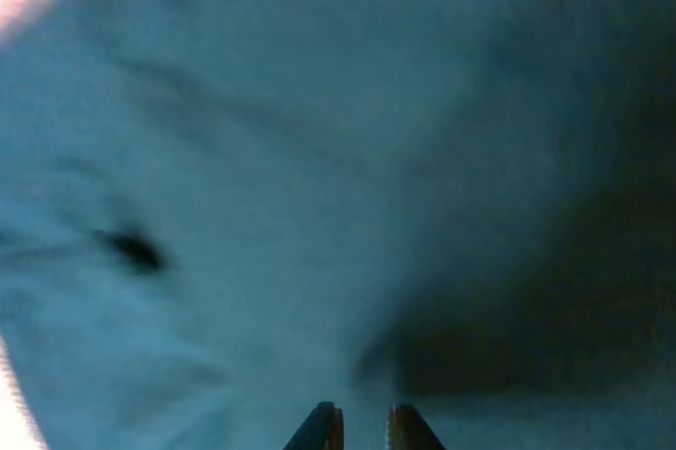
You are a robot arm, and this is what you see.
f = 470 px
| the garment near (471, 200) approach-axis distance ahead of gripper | 2.6 centimeters |
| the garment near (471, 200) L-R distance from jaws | right by 2.4 centimeters |
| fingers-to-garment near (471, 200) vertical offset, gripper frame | up by 4.0 centimeters |
